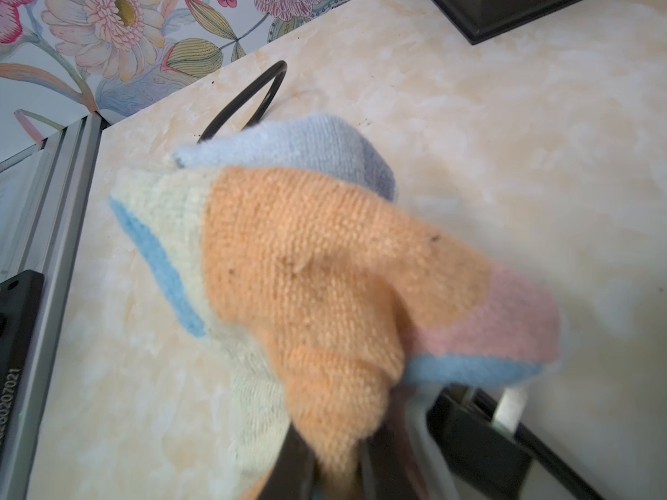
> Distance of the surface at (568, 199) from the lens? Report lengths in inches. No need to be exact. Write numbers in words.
Five inches.
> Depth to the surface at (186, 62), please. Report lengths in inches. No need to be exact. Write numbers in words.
Thirteen inches.
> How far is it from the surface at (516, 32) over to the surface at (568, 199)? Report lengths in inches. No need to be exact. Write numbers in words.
Five inches.
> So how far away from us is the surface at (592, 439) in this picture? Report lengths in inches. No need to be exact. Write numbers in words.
Four inches.
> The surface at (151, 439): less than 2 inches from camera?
No.
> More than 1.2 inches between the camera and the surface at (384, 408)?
Yes.
